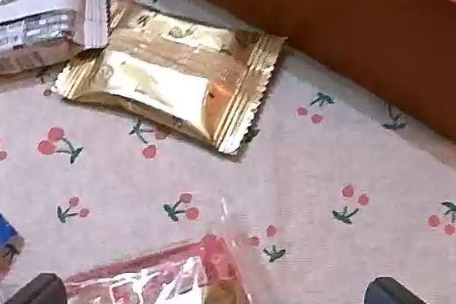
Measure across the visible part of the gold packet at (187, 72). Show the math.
Real size ≈ 6.5 cm
Endpoints: (107, 44), (263, 99)
Size in the image = √((263 - 107)² + (99 - 44)²) = 165 px
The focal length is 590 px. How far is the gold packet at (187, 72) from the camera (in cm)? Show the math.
Depth = focal length × real size / size in the image = 590 × 6.5 / 165 = 23.2 cm
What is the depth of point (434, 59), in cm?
17.1
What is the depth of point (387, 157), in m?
0.20
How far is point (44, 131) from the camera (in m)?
0.23
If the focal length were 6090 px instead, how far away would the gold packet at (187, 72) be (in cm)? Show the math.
Depth = focal length × real size / size in the image = 6090 × 6.5 / 165 = 239.9 cm
